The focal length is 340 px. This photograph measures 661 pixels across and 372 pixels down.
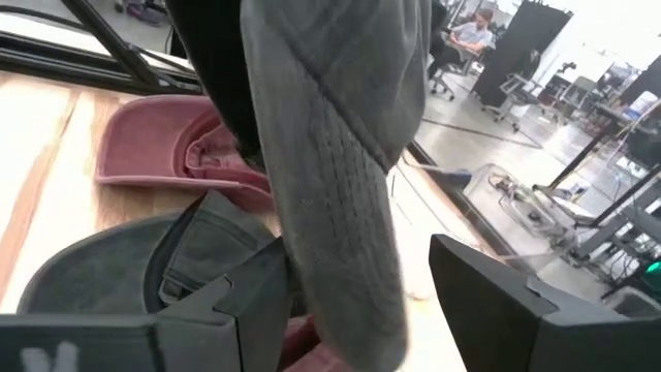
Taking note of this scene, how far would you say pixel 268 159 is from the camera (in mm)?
84

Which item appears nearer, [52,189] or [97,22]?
[52,189]

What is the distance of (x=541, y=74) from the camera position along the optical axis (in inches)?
147.36

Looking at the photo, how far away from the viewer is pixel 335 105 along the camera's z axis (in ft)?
0.26

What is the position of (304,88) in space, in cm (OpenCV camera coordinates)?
(-0.6, -2.3, 7.6)

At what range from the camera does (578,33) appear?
135.60 inches

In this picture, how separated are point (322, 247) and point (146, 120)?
1.255 ft

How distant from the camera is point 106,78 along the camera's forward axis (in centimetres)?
46.0

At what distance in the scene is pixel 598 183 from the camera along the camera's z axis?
2.96 m

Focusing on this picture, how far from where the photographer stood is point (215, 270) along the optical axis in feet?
0.97

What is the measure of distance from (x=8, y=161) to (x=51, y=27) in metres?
0.33

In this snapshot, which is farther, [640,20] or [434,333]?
[640,20]

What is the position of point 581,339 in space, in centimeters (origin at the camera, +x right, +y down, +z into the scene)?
(3.7, 2.3, 4.9)

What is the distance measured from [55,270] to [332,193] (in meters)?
0.28

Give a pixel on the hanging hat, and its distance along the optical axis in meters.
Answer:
[341, 207], 0.087 meters

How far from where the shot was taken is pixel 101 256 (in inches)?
10.84

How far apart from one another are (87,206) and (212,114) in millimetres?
177
